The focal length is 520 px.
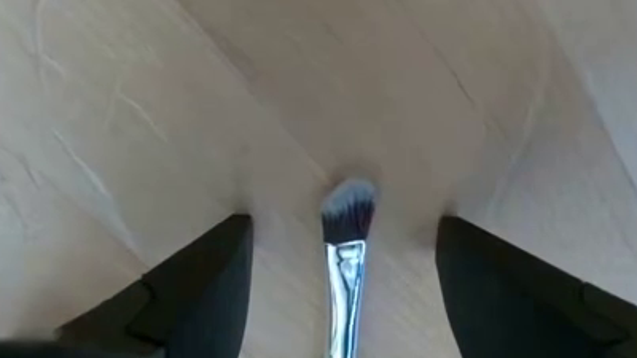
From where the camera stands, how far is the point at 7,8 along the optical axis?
0.086 metres

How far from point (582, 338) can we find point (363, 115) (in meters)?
0.052

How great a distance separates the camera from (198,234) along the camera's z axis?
110mm

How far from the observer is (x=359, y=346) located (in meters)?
0.126

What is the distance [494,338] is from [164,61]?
72 millimetres

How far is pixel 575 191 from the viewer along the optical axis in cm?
10.6

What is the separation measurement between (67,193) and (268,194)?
0.041 m

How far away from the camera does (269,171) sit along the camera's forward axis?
0.103 m

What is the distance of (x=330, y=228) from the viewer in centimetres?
10.9

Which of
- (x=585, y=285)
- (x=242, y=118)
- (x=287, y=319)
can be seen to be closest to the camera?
(x=585, y=285)

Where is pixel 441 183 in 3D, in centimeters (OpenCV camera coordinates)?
(2.5, 0.1, 10.5)

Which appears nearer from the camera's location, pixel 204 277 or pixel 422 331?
pixel 204 277

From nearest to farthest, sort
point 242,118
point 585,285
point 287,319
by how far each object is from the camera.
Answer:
point 585,285, point 242,118, point 287,319

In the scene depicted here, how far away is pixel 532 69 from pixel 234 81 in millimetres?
54

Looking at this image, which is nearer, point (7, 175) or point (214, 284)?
point (214, 284)

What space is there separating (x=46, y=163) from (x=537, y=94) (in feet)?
0.314

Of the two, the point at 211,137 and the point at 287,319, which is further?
the point at 287,319

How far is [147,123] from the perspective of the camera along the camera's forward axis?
97mm

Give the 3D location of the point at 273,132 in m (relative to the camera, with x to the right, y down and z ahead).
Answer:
(-0.009, -0.009, 0.099)

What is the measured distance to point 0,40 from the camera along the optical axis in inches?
3.49

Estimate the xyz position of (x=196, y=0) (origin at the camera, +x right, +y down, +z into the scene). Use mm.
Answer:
(-21, -30, 86)

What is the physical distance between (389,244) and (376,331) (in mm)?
25

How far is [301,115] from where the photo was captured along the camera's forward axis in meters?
0.097
